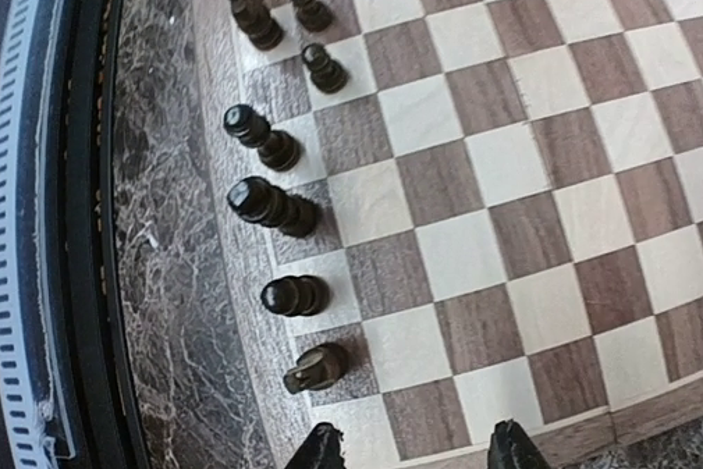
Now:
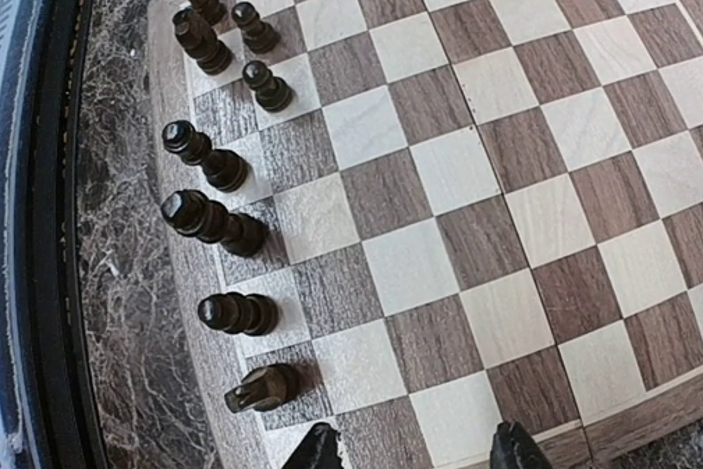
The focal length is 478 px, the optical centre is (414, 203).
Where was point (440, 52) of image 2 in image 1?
[496, 44]
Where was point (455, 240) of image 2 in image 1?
[505, 231]
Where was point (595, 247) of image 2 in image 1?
[633, 246]
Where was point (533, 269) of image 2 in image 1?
[576, 263]
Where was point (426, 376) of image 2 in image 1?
[471, 359]
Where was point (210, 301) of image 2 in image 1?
[273, 287]
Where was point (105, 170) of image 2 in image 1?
[143, 140]
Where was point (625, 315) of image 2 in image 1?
[656, 311]
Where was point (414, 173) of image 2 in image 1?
[468, 164]
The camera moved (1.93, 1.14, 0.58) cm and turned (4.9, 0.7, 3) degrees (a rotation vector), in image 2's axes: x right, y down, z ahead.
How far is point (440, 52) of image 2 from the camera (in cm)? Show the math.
Match in image 1: (496, 44)
Lens distortion: too large to triangulate
Estimated depth ≈ 20.1 cm
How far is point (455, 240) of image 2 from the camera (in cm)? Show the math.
Match in image 1: (505, 231)
Lens distortion: small
With the camera's turn undone = (505, 231) rotated by (-4.9, -0.7, -3) degrees = (502, 267)
Shift in x = 502 − 455 = 47 px
Pixels from centre = 502 − 414 = 88 px
Depth = (focal length × move right − pixels from centre × move ahead) / shift = (478 × 1.93 − 88 × 0.58) / 47 = (922.54 − 51.04) / 47 = 871.5 / 47 = 18.5 cm
